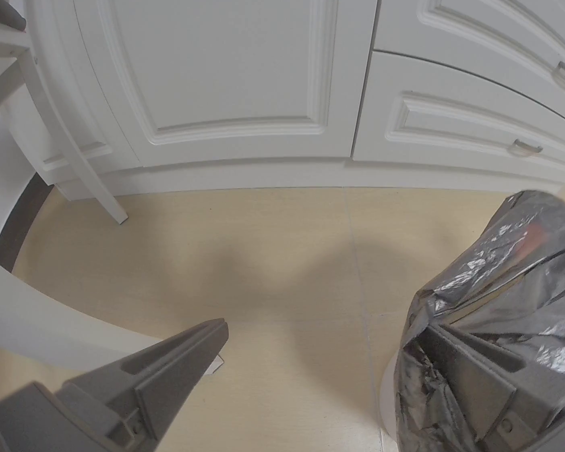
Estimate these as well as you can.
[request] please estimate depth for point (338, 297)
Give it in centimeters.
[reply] 29.4 cm
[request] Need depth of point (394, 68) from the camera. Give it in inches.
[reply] 8.1 in
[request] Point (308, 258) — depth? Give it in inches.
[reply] 13.3 in
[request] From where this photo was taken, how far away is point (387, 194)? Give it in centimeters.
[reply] 39.6 cm
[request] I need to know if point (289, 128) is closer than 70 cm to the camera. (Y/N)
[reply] Y
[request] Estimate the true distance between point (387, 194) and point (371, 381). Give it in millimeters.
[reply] 345 mm
